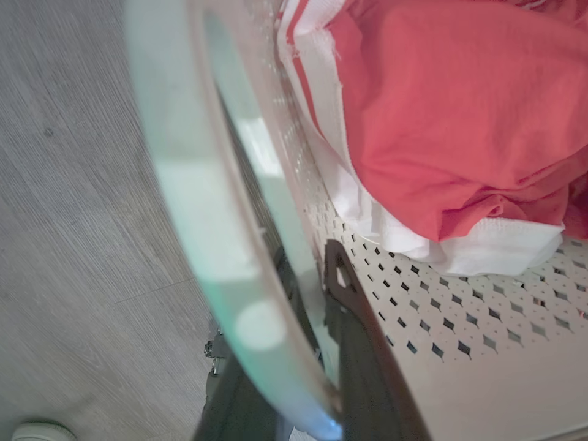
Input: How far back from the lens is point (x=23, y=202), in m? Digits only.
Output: 0.378
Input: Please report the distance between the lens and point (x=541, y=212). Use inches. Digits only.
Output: 7.3
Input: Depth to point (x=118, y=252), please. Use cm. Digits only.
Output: 41.4
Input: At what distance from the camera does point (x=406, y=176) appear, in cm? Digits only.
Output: 16.4
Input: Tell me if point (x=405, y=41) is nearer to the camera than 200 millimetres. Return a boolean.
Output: true
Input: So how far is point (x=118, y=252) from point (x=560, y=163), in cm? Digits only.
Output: 47.2
